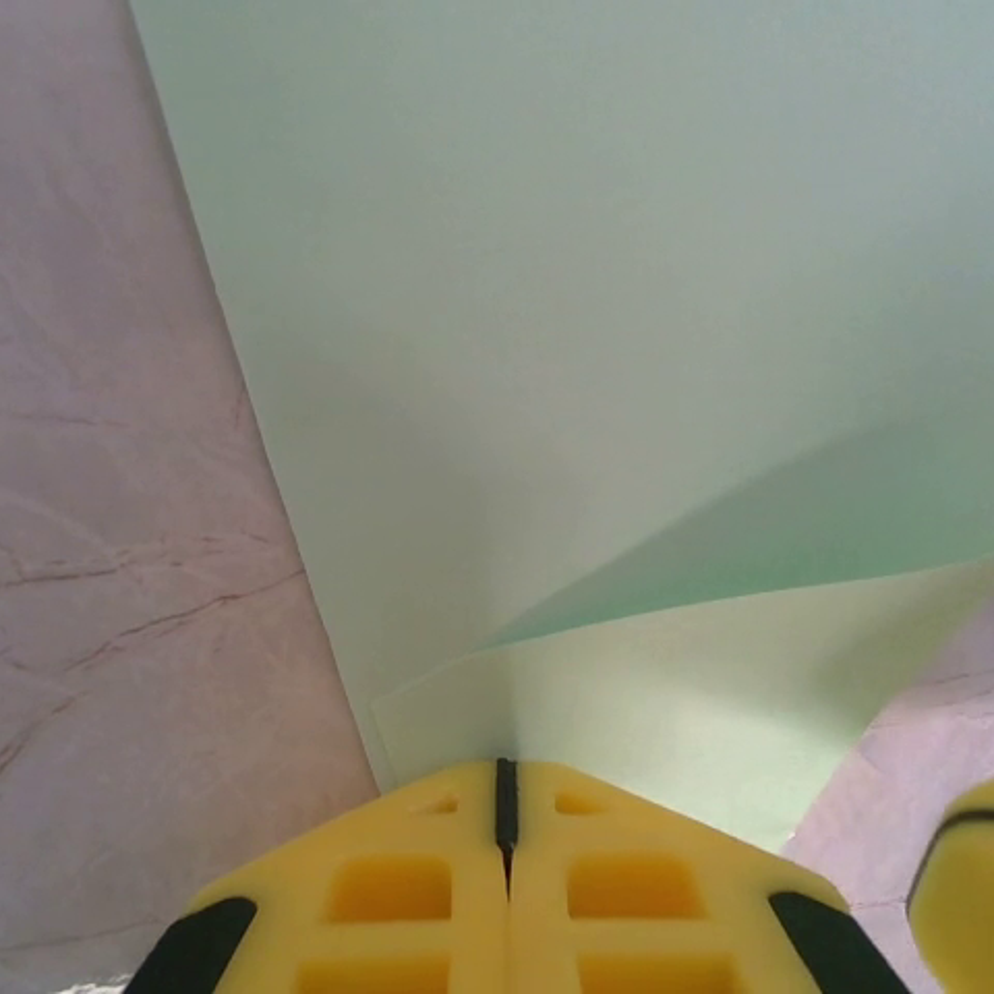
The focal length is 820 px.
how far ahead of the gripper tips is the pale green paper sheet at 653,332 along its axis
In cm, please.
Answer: 1.4
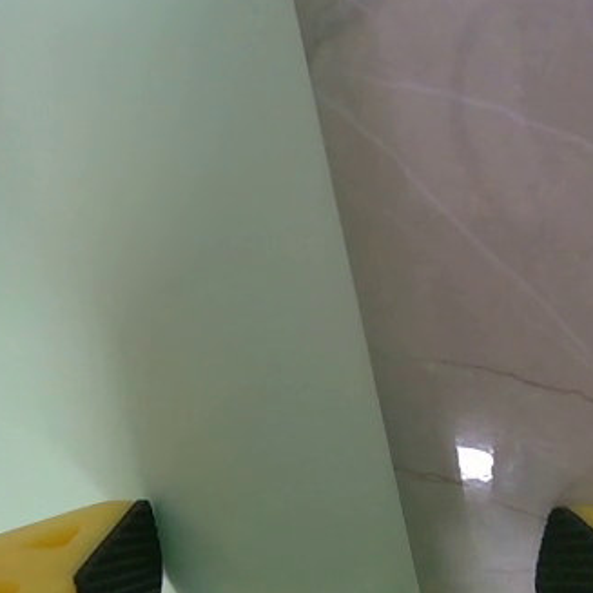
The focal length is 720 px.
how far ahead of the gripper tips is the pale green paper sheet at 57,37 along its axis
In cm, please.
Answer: 3.1
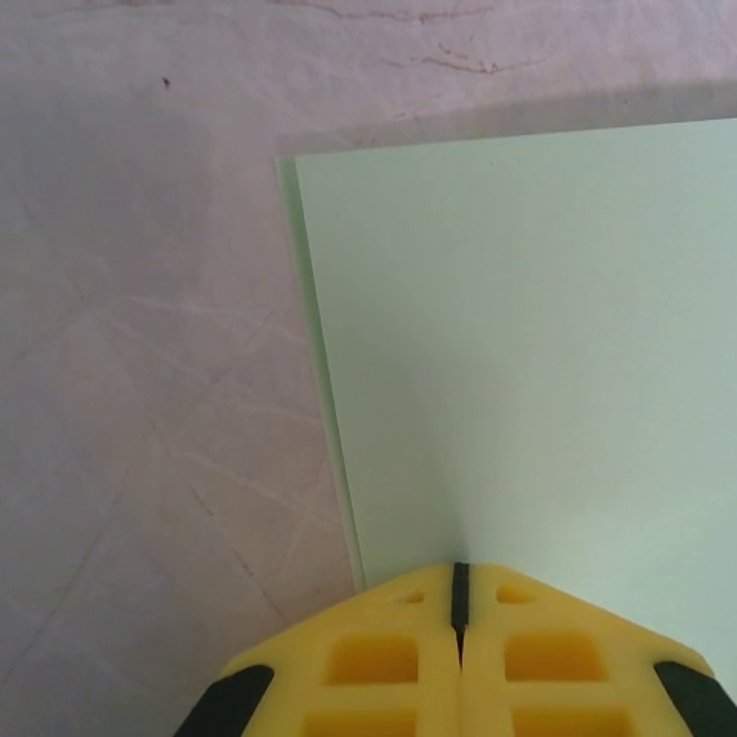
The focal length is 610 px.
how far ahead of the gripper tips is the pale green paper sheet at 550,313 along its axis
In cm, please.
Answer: 1.8
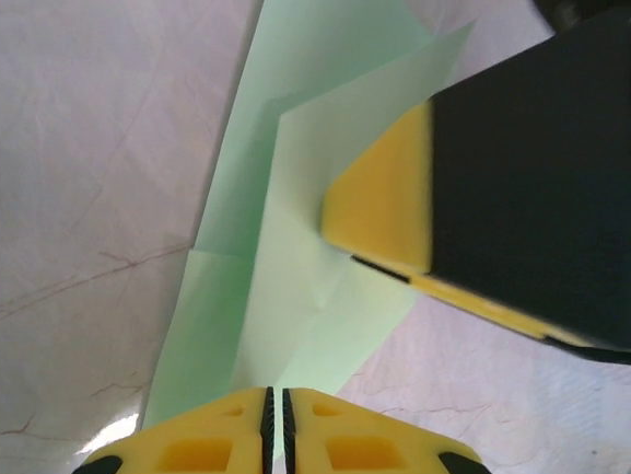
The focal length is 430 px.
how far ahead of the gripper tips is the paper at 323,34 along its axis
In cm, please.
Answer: 7.2
